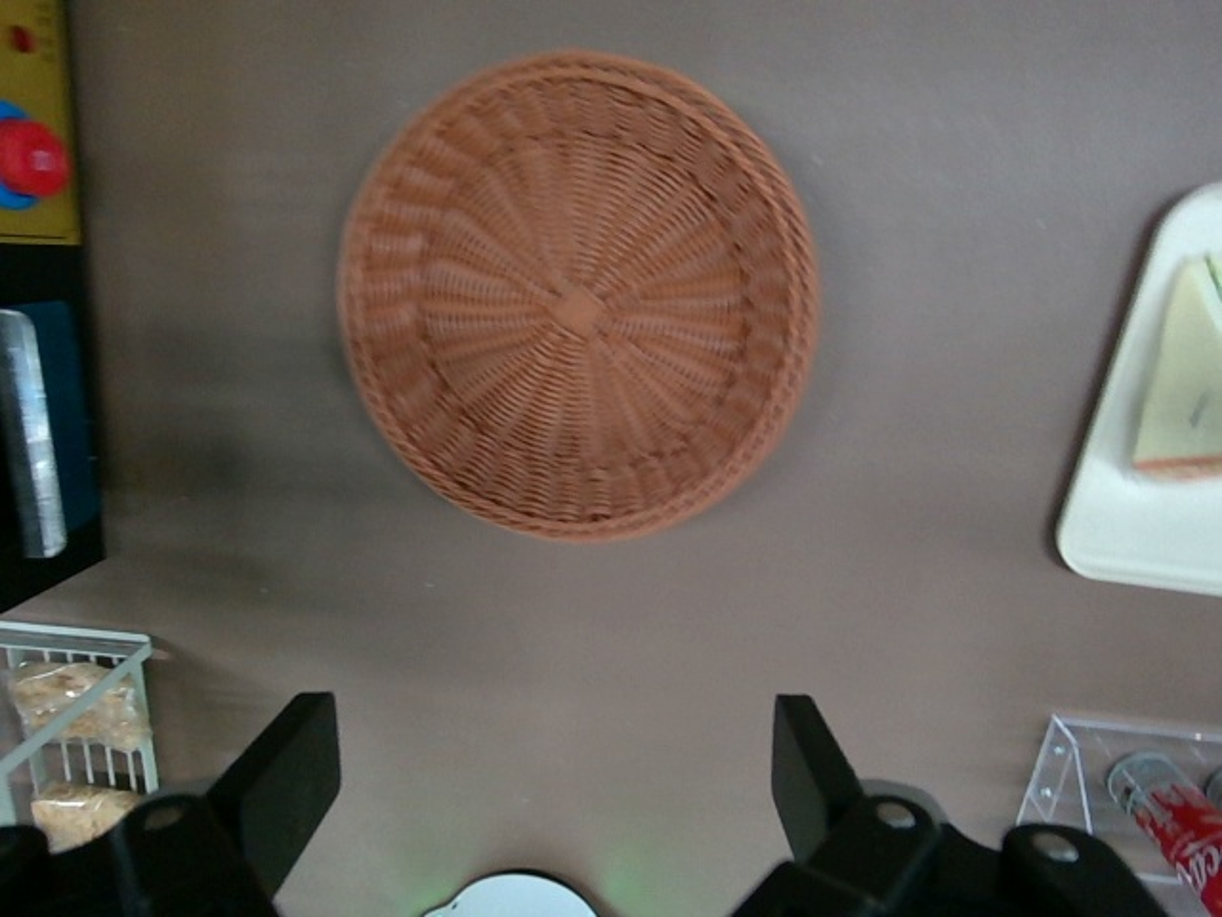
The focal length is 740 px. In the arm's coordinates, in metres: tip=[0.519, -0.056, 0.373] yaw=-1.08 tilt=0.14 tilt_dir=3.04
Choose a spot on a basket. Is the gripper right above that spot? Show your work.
Basket: pixel (579, 297)
Going straight down, the gripper lands at: (635, 400)
Offset right in the picture ~ -0.037 m
Offset up in the picture ~ 0.069 m
Picture right, in the arm's axes = (cos(yaw), sin(yaw)) = (cos(-1.08), sin(-1.08)) = (0.471, -0.882)
Picture up, in the arm's axes = (-sin(yaw), cos(yaw)) = (0.882, 0.471)
Move = offset right * picture right + offset up * picture up = -0.037 * (0.471, -0.882) + 0.069 * (0.882, 0.471) = (0.043, 0.065) m
New position = tip + move = (0.519, -0.056) + (0.043, 0.065) = (0.562, 0.009) m
Length of the move = sqrt(0.043**2 + 0.065**2) = 0.078 m
Lined up (within 0.02 m)? 0.078 >= 0.02, so no
